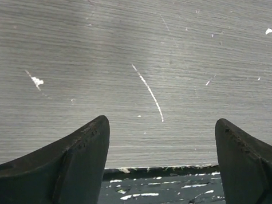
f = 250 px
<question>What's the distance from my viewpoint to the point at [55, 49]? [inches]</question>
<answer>About 9.9 inches.</answer>
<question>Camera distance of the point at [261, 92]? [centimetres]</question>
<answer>About 32.4 centimetres.</answer>
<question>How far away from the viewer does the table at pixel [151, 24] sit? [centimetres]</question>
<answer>About 26.4 centimetres.</answer>
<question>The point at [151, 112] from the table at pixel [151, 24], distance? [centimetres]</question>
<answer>About 9.9 centimetres.</answer>
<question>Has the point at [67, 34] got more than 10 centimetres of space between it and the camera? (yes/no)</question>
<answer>Yes.</answer>
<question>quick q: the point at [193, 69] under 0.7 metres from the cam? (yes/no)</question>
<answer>Yes.</answer>
